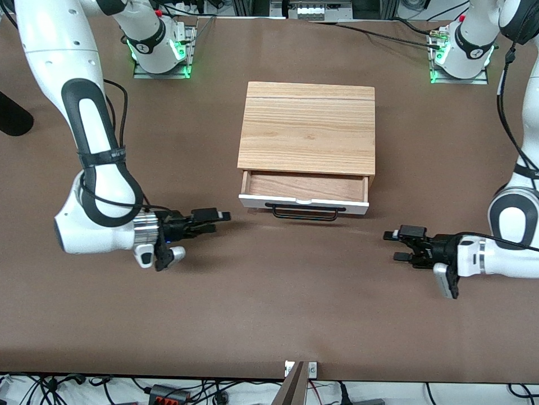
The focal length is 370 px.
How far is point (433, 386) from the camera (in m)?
0.952
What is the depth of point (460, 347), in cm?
97.8
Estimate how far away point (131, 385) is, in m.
0.963
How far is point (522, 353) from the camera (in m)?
0.979
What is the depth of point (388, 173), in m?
1.149
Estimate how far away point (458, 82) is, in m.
1.256
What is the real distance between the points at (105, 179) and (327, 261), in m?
0.627
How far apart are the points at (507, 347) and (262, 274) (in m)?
0.694
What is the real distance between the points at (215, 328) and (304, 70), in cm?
87.6
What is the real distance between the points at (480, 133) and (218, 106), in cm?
86.5
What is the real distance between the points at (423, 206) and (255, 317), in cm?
59.1
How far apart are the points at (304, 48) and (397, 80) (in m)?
0.349
